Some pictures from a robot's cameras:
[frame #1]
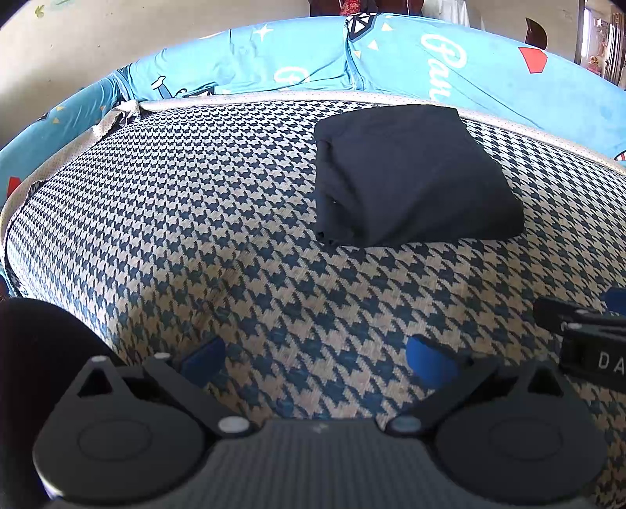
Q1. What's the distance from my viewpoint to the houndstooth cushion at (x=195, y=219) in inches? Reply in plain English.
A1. Roughly 11.4 inches.

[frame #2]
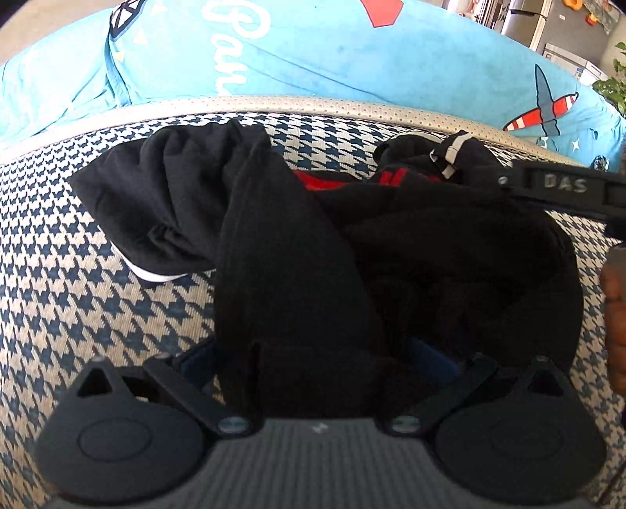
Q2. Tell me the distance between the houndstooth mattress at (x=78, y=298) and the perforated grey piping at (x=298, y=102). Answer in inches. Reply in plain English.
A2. Roughly 11.3 inches in a straight line.

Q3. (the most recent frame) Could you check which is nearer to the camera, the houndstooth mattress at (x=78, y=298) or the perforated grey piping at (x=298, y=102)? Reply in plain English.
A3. It's the houndstooth mattress.

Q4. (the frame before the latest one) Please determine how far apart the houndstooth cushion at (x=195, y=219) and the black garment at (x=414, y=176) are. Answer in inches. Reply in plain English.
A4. Just about 9.0 inches.

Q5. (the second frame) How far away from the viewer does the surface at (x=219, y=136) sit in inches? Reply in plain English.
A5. It's about 6.5 inches away.

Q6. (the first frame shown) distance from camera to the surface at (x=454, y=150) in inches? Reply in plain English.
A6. Its depth is about 10.5 inches.

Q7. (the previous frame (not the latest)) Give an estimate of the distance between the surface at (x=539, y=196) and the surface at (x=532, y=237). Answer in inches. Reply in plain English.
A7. Best guess: 3.1 inches.

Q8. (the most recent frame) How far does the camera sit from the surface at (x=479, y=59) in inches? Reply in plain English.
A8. The depth is 10.8 inches.

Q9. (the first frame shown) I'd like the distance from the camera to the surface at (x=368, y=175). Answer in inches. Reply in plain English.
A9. About 11.1 inches from the camera.

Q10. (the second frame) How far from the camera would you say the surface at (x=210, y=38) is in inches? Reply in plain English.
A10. Somewhere near 9.5 inches.

